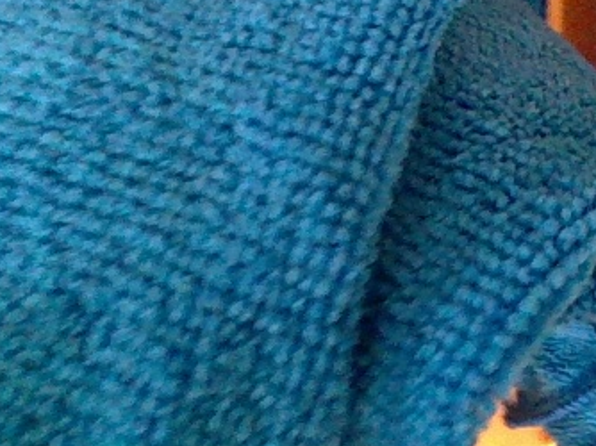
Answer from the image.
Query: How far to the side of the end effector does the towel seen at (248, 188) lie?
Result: Left 1.6 cm
